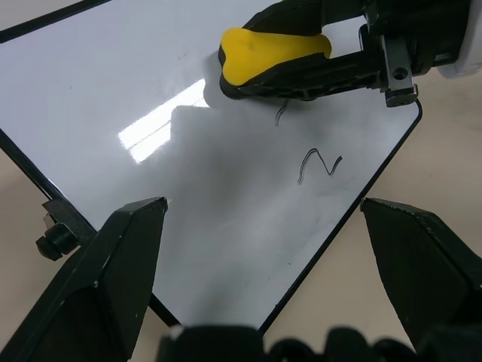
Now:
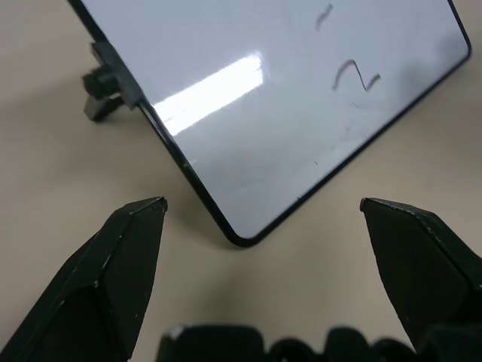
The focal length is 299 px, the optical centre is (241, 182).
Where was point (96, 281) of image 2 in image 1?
on the gripper
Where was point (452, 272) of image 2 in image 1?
on the gripper
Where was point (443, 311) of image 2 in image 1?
on the gripper
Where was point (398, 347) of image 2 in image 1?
on the gripper
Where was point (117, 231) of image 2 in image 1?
on the gripper
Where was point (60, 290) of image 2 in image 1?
on the gripper
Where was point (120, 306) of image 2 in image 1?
on the gripper
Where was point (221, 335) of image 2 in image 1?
on the gripper
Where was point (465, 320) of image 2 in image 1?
on the gripper
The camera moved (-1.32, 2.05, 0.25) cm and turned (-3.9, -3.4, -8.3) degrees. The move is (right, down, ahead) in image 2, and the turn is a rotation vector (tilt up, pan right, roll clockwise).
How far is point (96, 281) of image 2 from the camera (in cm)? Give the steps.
In image 1: it moves with the camera, so can't triangulate
Depth ≈ 5.8 cm
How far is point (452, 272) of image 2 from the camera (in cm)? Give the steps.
In image 1: it moves with the camera, so can't triangulate
Depth ≈ 6.2 cm
